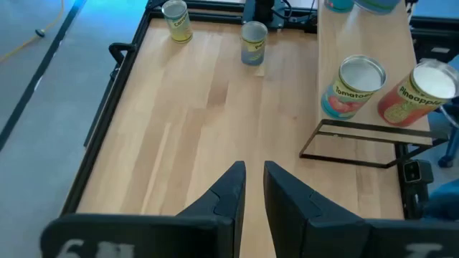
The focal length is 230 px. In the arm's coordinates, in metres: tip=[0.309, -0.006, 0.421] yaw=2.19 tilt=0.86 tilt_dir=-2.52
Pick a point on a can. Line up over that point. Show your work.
Can: at (359, 81)
Where the gripper would land: (238, 240)
Error right in the picture ≈ 0.182 m
Error up in the picture ≈ 0.200 m
Picture right, in the arm's axes = (cos(yaw), sin(yaw)) = (cos(2.19), sin(2.19)) = (-0.580, 0.814)
Picture up, in the arm's axes = (-sin(yaw), cos(yaw)) = (-0.814, -0.580)
Move = error right × picture right + error up × picture up = 0.182 × (-0.580, 0.814) + 0.200 × (-0.814, -0.580) = (-0.268, 0.032) m
Goal = tip + move = (0.309, -0.006) + (-0.268, 0.032) = (0.041, 0.026) m
Length of the move = √((-0.268)² + 0.032²) = 0.270 m
Already lined up (within 0.02 m)? 0.270 ≥ 0.02, so no
